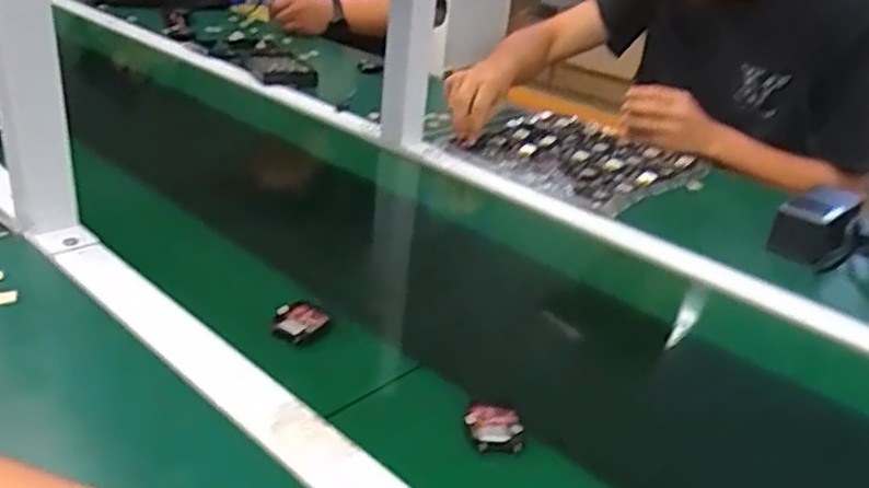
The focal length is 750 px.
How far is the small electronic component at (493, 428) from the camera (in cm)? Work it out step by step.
Edges: (466, 427), (524, 427)
Actual size ≈ 3.9 cm
Apparent size = 524 − 466 = 58 px
Depth = focal length × actual size ÷ apparent size = 750 × 3.9 ÷ 58 = 50.4 cm
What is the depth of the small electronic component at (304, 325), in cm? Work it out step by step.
Edges: (272, 322), (330, 322)
Actual size ≈ 4.5 cm
Apparent size = 330 − 272 = 58 px
Depth = focal length × actual size ÷ apparent size = 750 × 4.5 ÷ 58 = 58.2 cm
